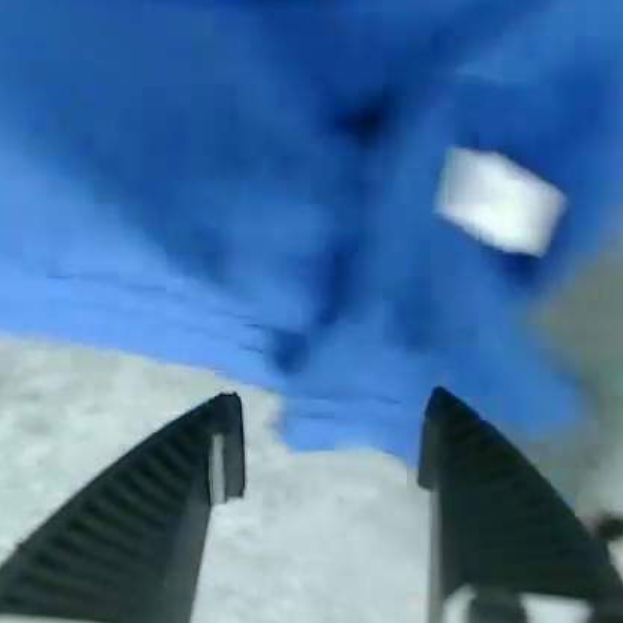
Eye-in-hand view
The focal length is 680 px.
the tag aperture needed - 19 millimeters
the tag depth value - 161 millimeters
